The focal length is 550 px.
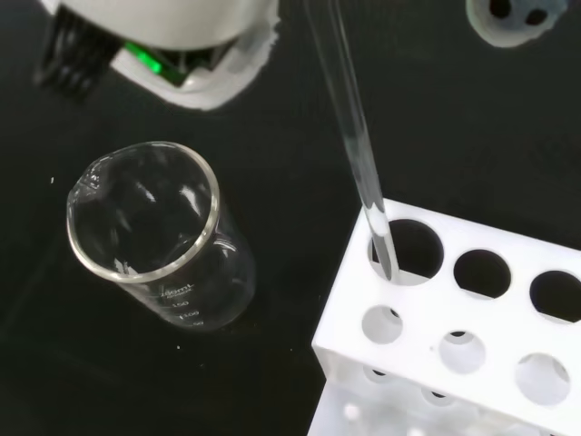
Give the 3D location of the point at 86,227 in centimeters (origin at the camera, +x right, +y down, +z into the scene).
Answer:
(-9.2, 0.4, 25.0)

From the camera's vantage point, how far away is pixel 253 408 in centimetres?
29.2

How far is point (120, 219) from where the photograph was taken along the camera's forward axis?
273mm

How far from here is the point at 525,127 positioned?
0.338m

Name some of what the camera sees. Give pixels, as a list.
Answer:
- glass rod (356,154)

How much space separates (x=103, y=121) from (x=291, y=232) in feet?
0.532

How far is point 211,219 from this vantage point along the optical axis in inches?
9.21

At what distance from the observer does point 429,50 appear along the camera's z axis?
373mm

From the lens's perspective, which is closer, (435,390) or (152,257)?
(435,390)

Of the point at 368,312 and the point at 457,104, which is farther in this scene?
the point at 457,104

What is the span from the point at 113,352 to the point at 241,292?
84 mm

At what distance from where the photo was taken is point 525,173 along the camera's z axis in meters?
0.325

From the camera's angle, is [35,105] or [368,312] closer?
[368,312]

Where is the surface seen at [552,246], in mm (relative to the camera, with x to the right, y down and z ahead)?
(100, 11, 216)

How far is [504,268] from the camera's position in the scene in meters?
0.223

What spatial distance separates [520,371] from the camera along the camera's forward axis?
27.4 centimetres

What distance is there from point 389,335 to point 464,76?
0.210 metres

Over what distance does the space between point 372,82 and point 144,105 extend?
0.158 meters
